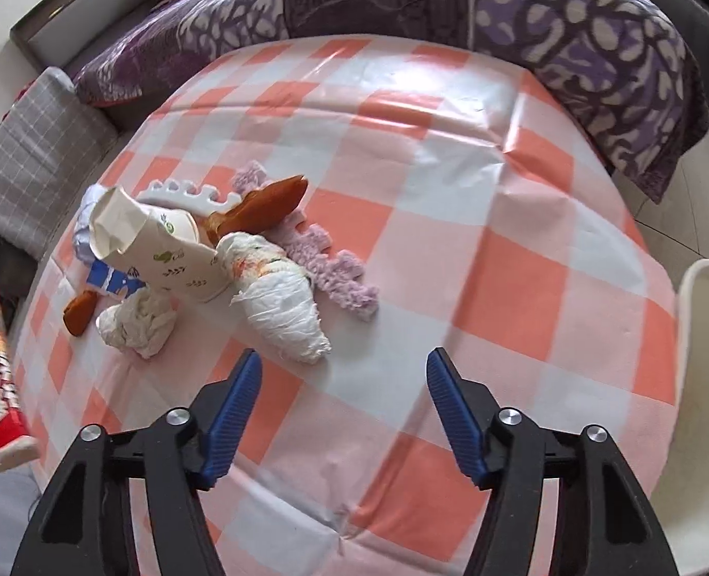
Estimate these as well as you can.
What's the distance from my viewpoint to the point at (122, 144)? 92.4cm
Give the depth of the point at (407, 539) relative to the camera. 11.7cm
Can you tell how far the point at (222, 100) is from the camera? 27.7cm
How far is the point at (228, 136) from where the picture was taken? 25.2cm
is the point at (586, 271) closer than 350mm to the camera yes
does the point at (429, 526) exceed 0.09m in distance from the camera yes
